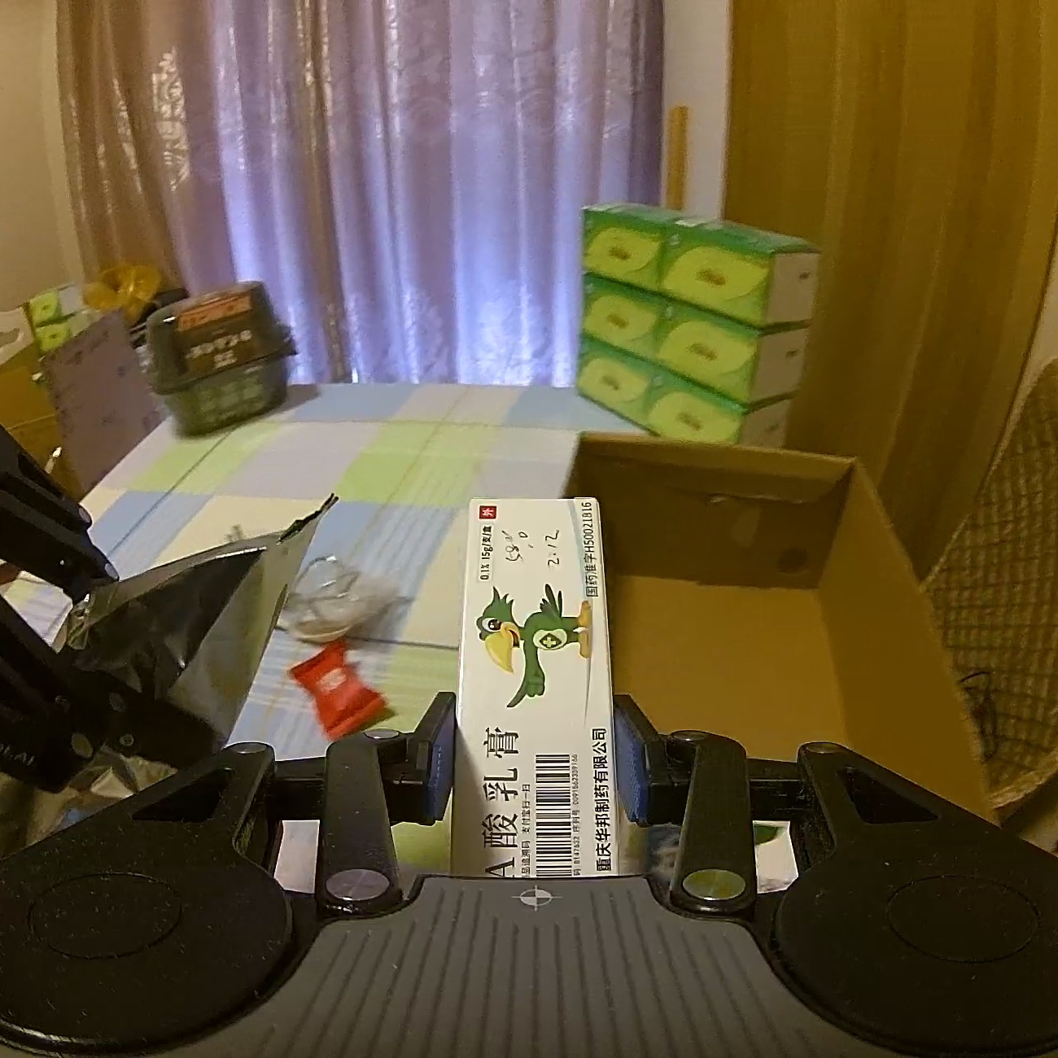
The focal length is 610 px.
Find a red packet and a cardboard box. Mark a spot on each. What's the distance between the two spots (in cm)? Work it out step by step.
Red packet: at (343, 703), depth ≈ 38.4 cm
Cardboard box: at (534, 810), depth ≈ 12.0 cm
Difference across the image ≈ 13.2 cm
Depth difference = 38.4 − 12.0 = 26.4 cm
Distance = √(difference across the image² + depth difference²) = √(13.2² + 26.4²) = 29.5 cm
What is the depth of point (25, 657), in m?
0.11
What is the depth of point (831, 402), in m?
0.73
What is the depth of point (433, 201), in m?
1.35
